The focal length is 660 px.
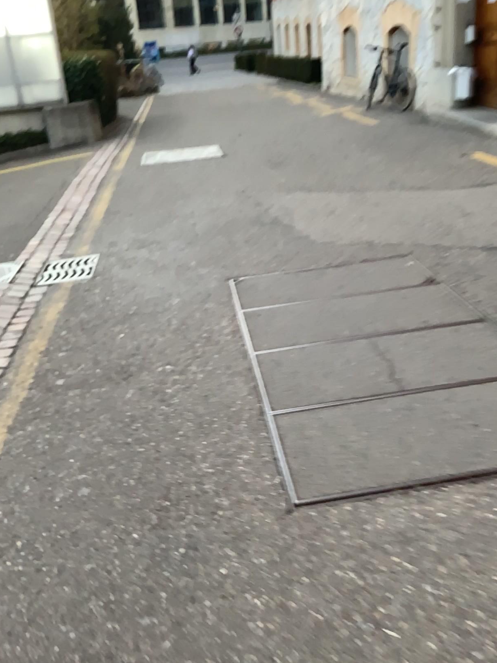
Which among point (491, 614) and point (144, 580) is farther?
point (144, 580)

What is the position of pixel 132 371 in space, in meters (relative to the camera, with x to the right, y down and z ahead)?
(-0.54, 0.19, 3.09)

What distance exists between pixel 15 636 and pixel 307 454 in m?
1.05

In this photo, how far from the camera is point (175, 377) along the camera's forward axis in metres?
2.99

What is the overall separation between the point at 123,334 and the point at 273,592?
2.01 m

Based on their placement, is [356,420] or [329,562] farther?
[356,420]

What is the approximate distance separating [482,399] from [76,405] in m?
1.66

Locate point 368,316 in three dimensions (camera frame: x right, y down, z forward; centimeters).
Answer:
(62, -8, 337)

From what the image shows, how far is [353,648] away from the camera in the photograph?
5.16ft

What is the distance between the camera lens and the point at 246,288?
395 centimetres

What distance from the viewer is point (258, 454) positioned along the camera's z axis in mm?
2350

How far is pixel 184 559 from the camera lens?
1914 millimetres

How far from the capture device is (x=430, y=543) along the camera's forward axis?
1847mm

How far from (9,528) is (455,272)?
2.73m

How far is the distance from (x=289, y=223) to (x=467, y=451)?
9.33 feet

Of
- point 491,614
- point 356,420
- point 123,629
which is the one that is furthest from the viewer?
point 356,420

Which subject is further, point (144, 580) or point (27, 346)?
point (27, 346)

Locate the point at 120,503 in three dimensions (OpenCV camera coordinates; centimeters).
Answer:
(-42, 56, 217)

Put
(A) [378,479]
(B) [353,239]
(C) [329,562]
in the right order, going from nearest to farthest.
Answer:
(C) [329,562]
(A) [378,479]
(B) [353,239]

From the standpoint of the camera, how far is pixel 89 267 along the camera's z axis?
4.62 meters

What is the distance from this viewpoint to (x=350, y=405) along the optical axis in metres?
2.59

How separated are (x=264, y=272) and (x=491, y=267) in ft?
4.50

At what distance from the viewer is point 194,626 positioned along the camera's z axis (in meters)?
1.69
